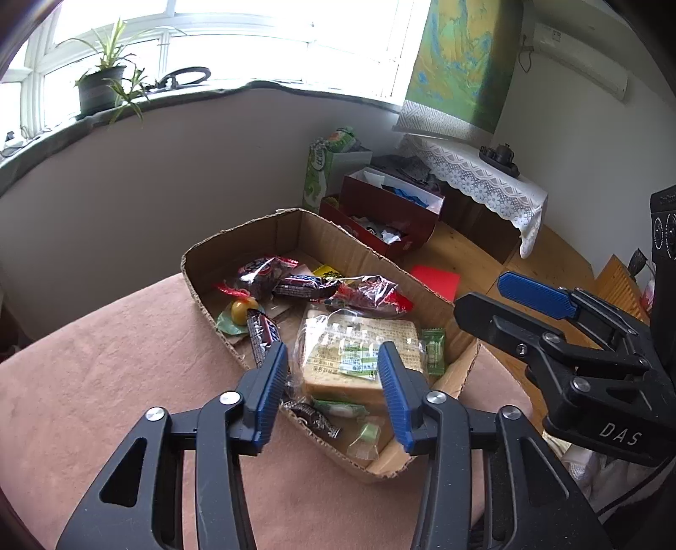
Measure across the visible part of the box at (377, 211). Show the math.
Physical size: about 30.7 cm
Endpoints: (339, 195), (431, 234)
Size in the image = sqrt((431 - 339)^2 + (234 - 195)^2) = 100 px
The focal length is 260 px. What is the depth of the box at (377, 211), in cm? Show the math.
Distance = focal length * physical size / size in the image = 260 * 30.7 / 100 = 79.8 cm
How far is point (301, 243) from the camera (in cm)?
34.1
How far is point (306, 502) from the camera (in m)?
0.14
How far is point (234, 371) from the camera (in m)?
0.22
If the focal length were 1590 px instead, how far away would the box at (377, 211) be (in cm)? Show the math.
Distance = focal length * physical size / size in the image = 1590 * 30.7 / 100 = 488.1 cm
